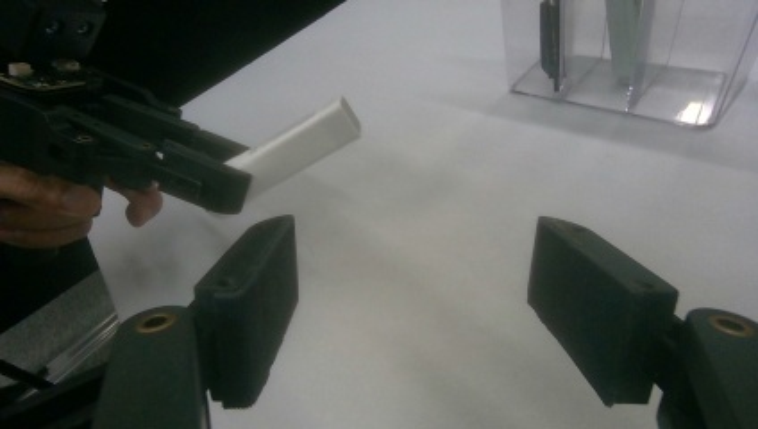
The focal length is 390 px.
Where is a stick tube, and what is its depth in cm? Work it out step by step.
Position in the image: (299, 145)
Edges: (251, 174), (355, 115)
Size in the image = √((355 - 251)² + (174 - 115)²) = 120 px
Actual size ≈ 6.0 cm
Distance from the camera = focal length · actual size / size in the image = 390 · 6.0 / 120 = 19.5 cm
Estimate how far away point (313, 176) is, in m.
0.29
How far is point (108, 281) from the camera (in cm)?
27.6
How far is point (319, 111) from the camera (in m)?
0.18
